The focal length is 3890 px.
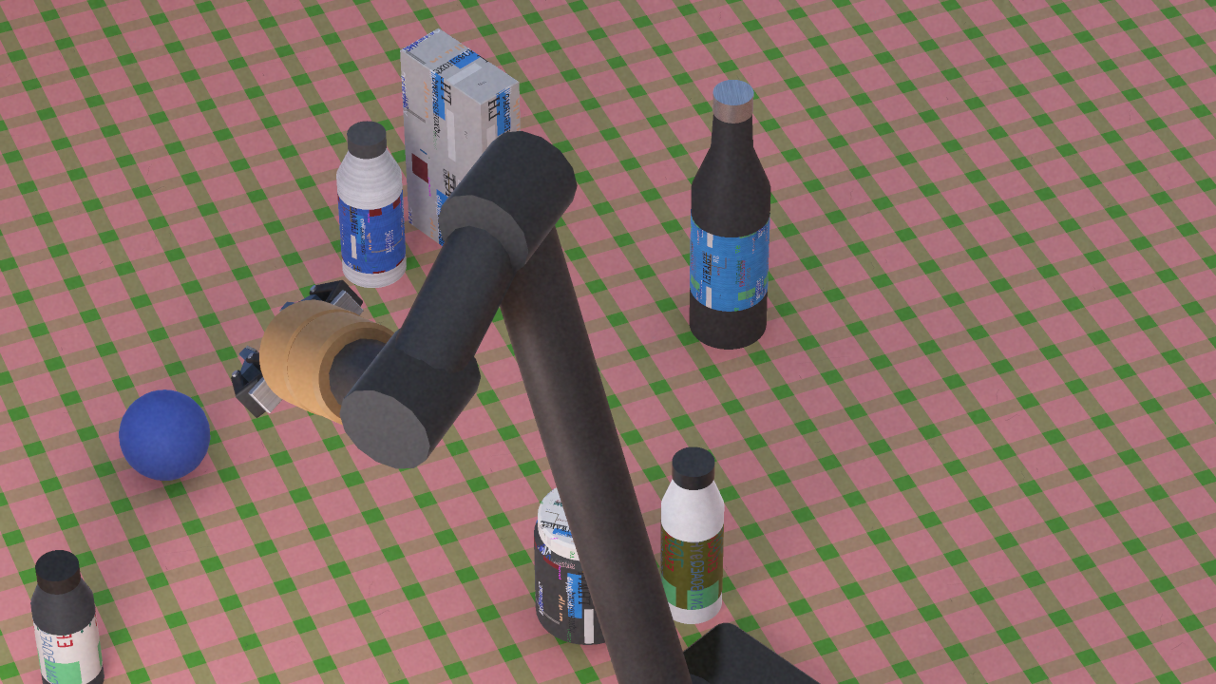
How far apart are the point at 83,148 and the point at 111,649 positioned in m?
0.56

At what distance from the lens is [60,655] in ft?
8.86

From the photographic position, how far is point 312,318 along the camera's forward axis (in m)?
2.38

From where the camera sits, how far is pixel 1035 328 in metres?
3.01

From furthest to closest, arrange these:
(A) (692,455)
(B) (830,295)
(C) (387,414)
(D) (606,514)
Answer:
1. (B) (830,295)
2. (A) (692,455)
3. (D) (606,514)
4. (C) (387,414)

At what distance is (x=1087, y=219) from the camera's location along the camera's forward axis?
3105 millimetres

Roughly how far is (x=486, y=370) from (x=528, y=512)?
156 millimetres

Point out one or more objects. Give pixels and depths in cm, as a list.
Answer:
- ball (164, 435): 284.6 cm

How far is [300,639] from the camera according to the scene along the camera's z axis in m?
2.77

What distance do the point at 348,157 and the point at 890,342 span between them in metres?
0.44

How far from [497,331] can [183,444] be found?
11.37 inches

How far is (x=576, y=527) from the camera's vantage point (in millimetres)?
2434

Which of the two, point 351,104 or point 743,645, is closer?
point 743,645

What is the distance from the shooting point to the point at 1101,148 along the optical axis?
316.9 cm

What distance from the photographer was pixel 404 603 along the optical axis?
280.0cm

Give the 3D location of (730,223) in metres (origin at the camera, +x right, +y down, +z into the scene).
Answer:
(0.091, -0.088, 2.907)

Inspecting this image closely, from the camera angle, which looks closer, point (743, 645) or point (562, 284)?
point (562, 284)

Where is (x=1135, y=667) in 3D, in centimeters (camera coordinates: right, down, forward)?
(37.4, 23.0, 275.3)
